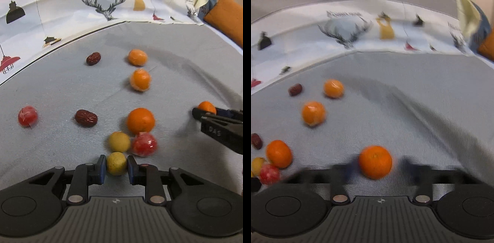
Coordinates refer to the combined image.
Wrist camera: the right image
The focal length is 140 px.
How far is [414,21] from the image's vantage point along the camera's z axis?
469mm

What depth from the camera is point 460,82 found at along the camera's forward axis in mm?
298

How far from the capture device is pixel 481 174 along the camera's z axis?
0.120 m

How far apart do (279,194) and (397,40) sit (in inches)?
23.04

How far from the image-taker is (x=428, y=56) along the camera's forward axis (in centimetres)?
43.2

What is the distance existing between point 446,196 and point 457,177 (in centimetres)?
2.4

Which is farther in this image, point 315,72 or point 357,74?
point 315,72

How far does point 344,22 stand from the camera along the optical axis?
0.392 m

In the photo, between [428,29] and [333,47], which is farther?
[428,29]

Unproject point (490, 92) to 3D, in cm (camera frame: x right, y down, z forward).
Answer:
(32.7, -8.4, 28.2)

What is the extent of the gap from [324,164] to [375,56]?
0.345m

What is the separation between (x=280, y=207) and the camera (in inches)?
1.70

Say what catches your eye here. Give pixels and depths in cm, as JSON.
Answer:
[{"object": "orange", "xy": [375, 161], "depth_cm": 13.0}]

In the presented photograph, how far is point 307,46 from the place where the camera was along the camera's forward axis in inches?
15.39

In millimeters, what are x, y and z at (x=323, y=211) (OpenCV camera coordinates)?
(-21, 37, 46)

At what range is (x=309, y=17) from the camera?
336 mm

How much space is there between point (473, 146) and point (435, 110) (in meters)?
0.070

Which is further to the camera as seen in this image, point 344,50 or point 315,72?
point 344,50
